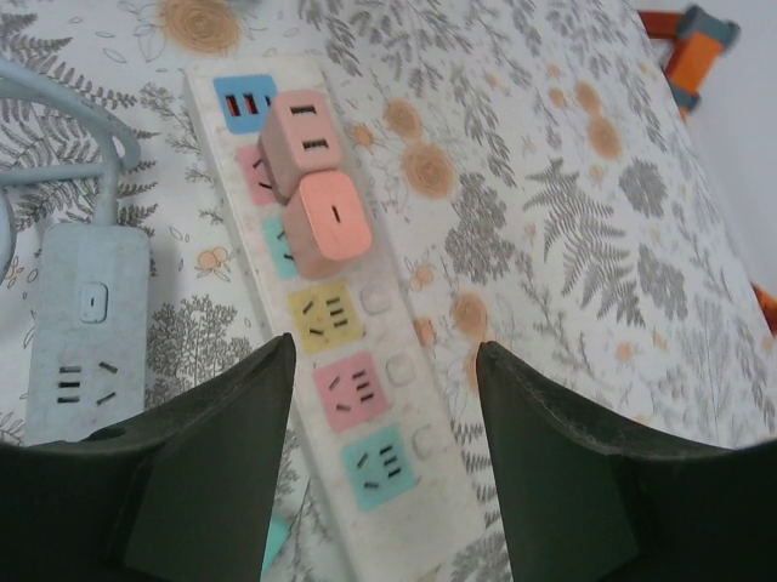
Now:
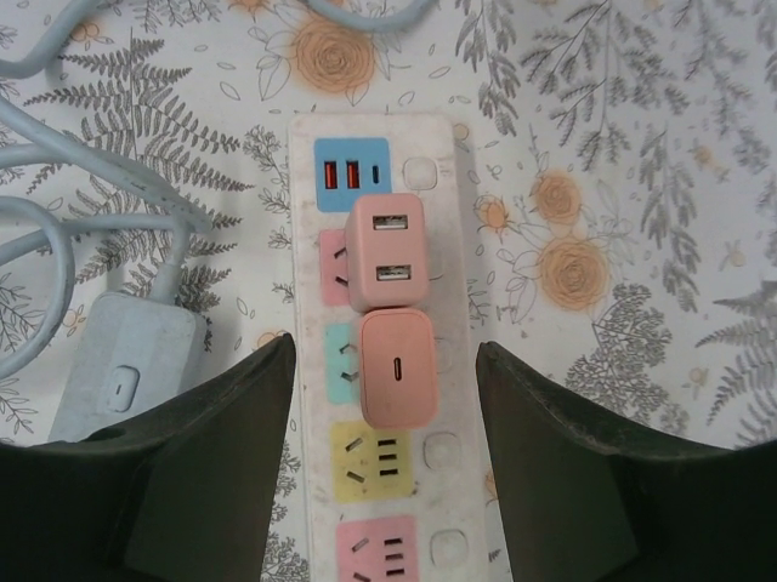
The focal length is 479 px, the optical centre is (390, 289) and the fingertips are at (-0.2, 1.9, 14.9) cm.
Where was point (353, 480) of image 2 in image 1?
[316, 335]
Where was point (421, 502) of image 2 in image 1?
[371, 341]
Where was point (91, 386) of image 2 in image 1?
[63, 306]
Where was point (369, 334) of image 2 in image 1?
[308, 192]
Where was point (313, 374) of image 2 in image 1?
[262, 259]
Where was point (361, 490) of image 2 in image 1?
[323, 341]
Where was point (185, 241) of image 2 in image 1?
[116, 177]
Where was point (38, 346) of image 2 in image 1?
out of view
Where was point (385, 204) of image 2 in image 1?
[297, 98]
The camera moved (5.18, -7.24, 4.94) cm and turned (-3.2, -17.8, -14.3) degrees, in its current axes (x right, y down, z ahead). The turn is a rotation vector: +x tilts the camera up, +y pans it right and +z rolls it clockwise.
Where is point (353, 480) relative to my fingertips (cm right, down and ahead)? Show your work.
In image 1: (316, 335)
Lens distortion: small
Without the rotation = (316, 335) rotated by (3.2, 17.8, 14.3) degrees = (459, 307)
Shift in y = 307 - 480 = -173 px
Pixels from centre = 307 - 289 = 18 px
Depth = (focal length * move down - pixels from centre * move ahead) / shift = (479 * (-7.24) - 18 * 4.94) / (-173) = (-3467.96 - 88.92) / (-173) = -3556.88 / (-173) = 20.6 cm
Right of the camera = (x - centre x) * depth / focal length = (353 - 390) * 20.6 / 479 = -1.6 cm
Down from the camera = (y - centre y) * depth / focal length = (480 - 289) * 20.6 / 479 = 8.2 cm
Offset = (right, down, depth) - fingertips = (-1.6, 8.2, 20.6) - (-0.2, 1.9, 14.9) = (-1.4, 6.3, 5.7) cm
Is that point where the fingertips would close? no
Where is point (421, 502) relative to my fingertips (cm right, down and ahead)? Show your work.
In image 1: (371, 341)
Lens distortion: small
Without the rotation = (371, 341) rotated by (3.2, 17.8, 14.3) degrees = (512, 328)
Shift in y = 328 - 502 = -174 px
Pixels from centre = 328 - 289 = 39 px
Depth = (focal length * move down - pixels from centre * move ahead) / shift = (479 * (-7.24) - 39 * 4.94) / (-174) = (-3467.96 - 192.66) / (-174) = -3660.62 / (-174) = 21.0 cm
Right of the camera = (x - centre x) * depth / focal length = (421 - 390) * 21.0 / 479 = 1.4 cm
Down from the camera = (y - centre y) * depth / focal length = (502 - 289) * 21.0 / 479 = 9.3 cm
Offset = (right, down, depth) - fingertips = (1.4, 9.3, 21.0) - (-0.2, 1.9, 14.9) = (1.6, 7.4, 6.1) cm
Is that point where the fingertips would close? no
